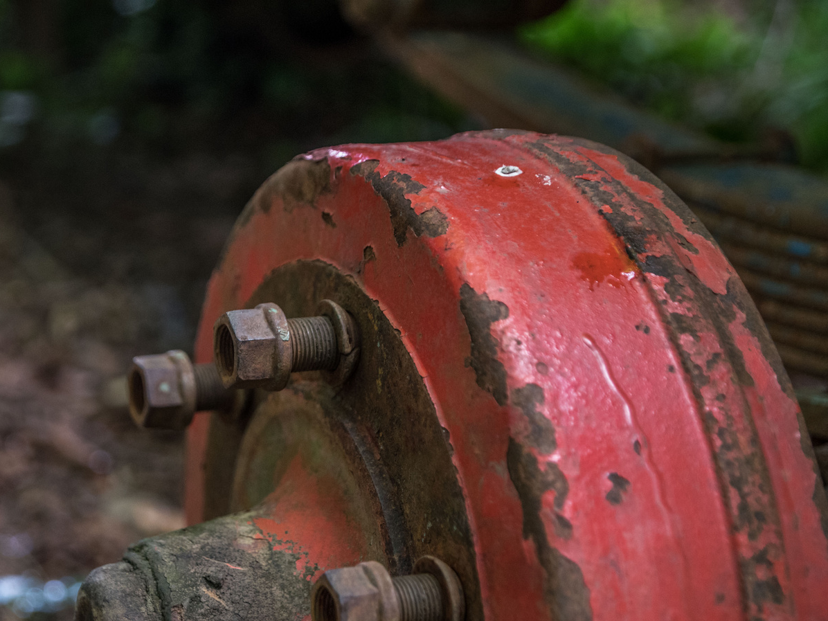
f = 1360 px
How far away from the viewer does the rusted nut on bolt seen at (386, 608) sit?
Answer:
Somewhere near 16.4 inches.
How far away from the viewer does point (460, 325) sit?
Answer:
Somewhere near 16.9 inches.
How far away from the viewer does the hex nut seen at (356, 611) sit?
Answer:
Somewhere near 16.4 inches.
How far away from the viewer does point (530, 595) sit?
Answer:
Somewhere near 15.7 inches.
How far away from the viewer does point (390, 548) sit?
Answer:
Somewhere near 18.2 inches.
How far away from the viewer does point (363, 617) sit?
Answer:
Somewhere near 16.4 inches.
